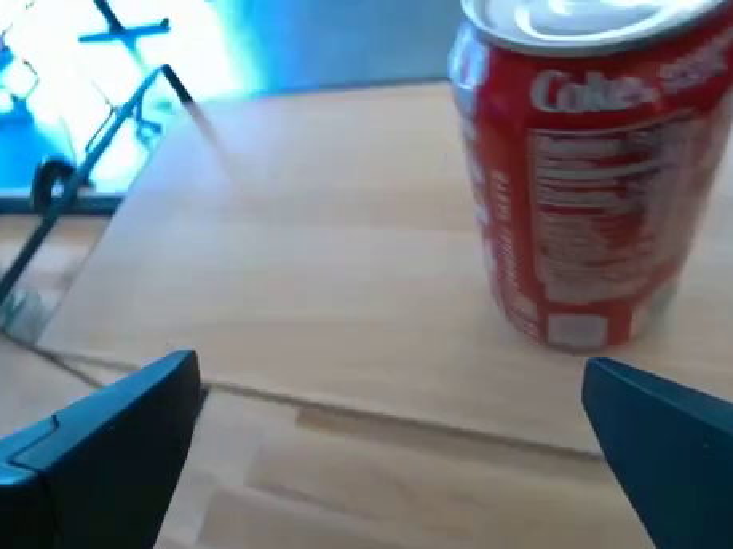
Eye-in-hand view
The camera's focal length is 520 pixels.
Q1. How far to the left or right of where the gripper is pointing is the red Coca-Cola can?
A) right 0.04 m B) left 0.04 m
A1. A

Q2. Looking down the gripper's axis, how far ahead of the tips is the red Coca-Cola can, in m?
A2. 0.01 m

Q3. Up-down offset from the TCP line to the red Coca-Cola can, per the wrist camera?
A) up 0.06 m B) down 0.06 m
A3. A

